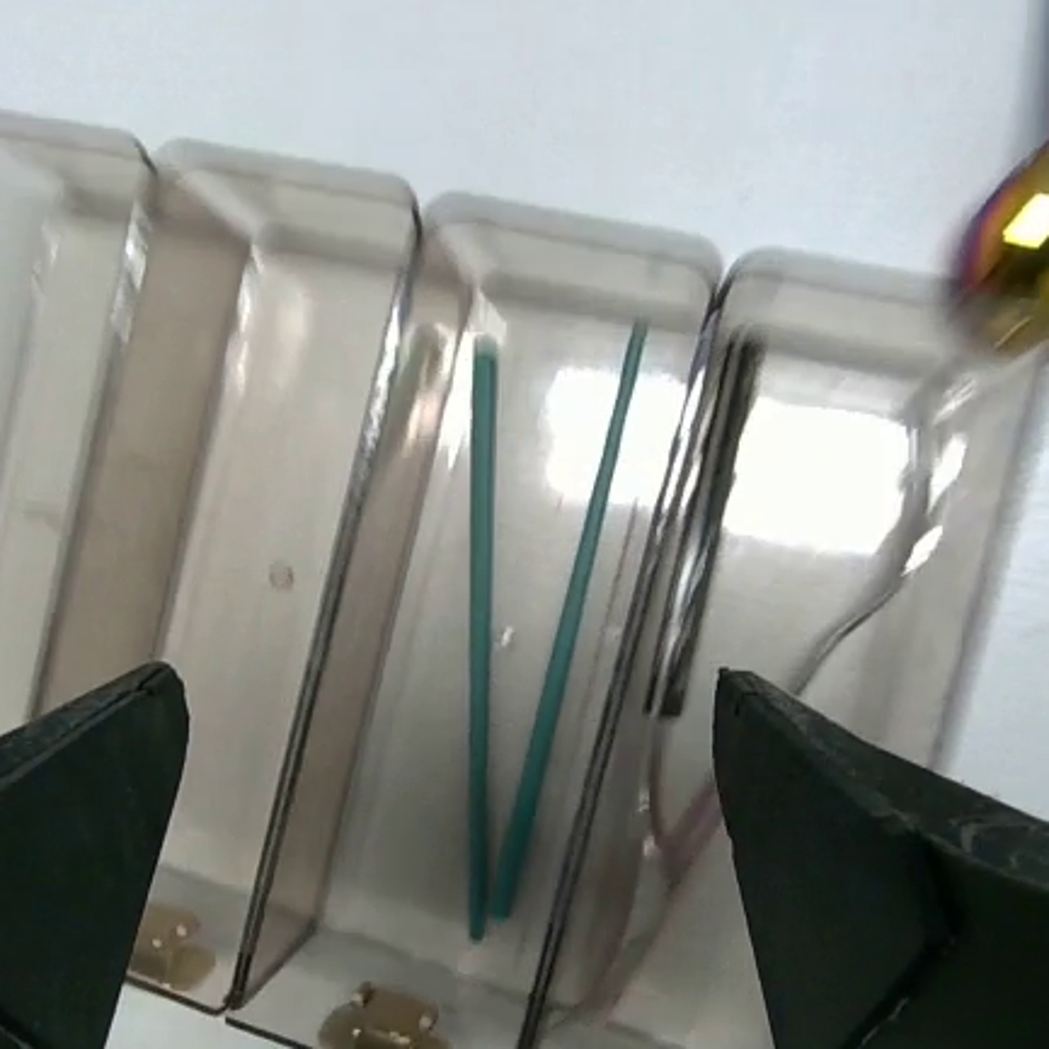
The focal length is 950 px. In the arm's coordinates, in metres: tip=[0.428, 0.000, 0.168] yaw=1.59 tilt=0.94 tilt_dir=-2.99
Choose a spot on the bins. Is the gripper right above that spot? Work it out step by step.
Bins: at (209, 478)
Going straight down, the gripper lands at: (548, 657)
Gap right in the image ≈ -0.116 m
Gap up in the image ≈ 0.059 m
Image right, in the arm's axes = (cos(yaw), sin(yaw)) = (cos(1.59), sin(1.59)) = (-0.019, 1.000)
Image up, in the arm's axes = (-sin(yaw), cos(yaw)) = (-1.000, -0.019)
Move = gap right · image right + gap up · image up = -0.116 · (-0.019, 1.000) + 0.059 · (-1.000, -0.019) = (-0.057, -0.117) m
Goal = tip + move = (0.428, 0.000) + (-0.057, -0.117) = (0.371, -0.117) m
Distance to move = √((-0.057)² + (-0.117)²) = 0.130 m
Lined up (within 0.02 m)? 0.130 ≥ 0.02, so no
